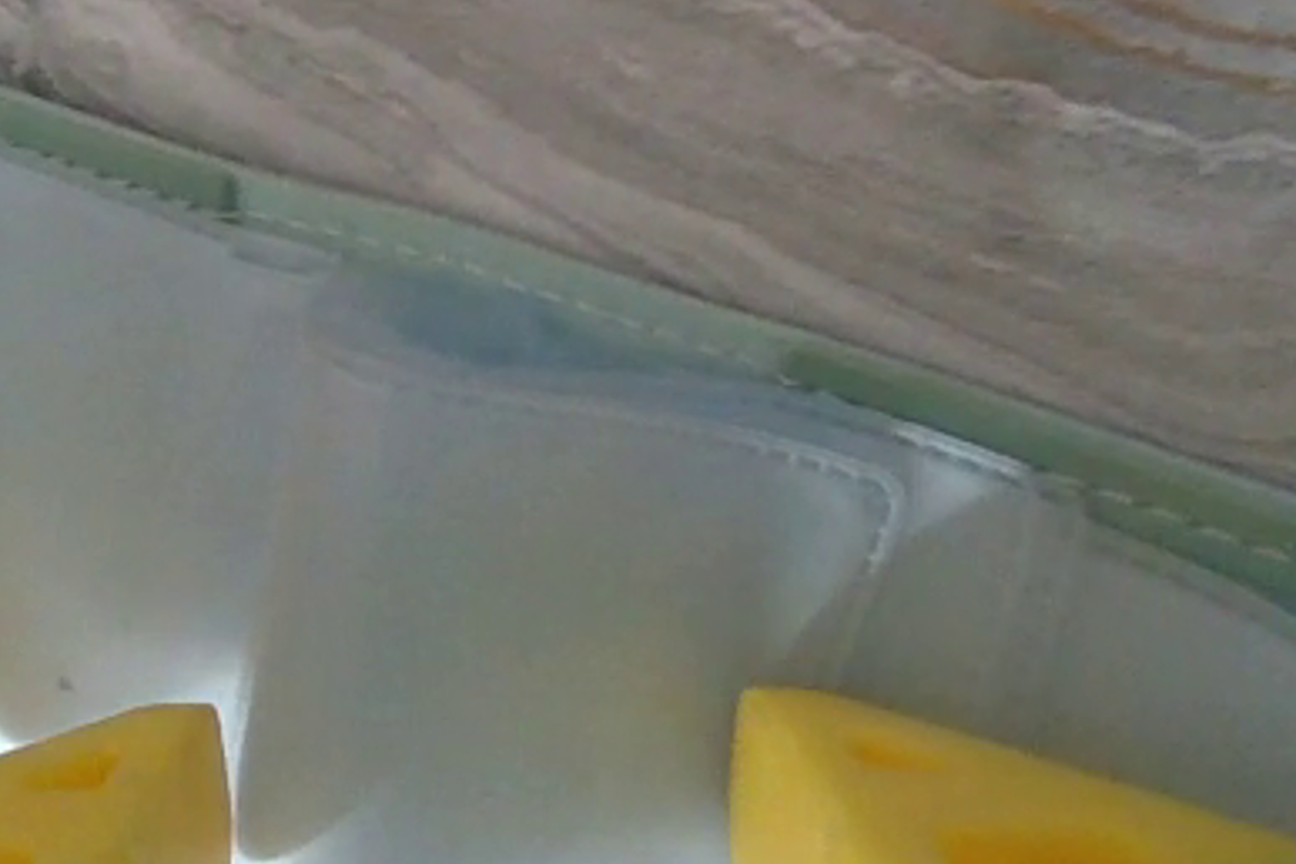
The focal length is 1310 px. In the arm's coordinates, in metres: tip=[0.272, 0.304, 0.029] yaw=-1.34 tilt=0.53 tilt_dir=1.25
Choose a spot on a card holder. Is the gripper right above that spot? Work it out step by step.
Card holder: pixel (493, 534)
Spot straight below the gripper: (540, 691)
Error right in the picture ≈ -0.003 m
Error up in the picture ≈ 0.012 m
Picture right, in the arm's axes = (cos(yaw), sin(yaw)) = (cos(-1.34), sin(-1.34)) = (0.229, -0.973)
Picture up, in the arm's axes = (-sin(yaw), cos(yaw)) = (0.973, 0.229)
Move = error right · picture right + error up · picture up = -0.003 · (0.229, -0.973) + 0.012 · (0.973, 0.229) = (0.011, 0.006) m
New position = tip + move = (0.272, 0.304) + (0.011, 0.006) = (0.283, 0.310) m
Length of the move = √(0.011² + 0.006²) = 0.013 m
Lined up (within 0.02 m)? 0.013 < 0.02, so yes
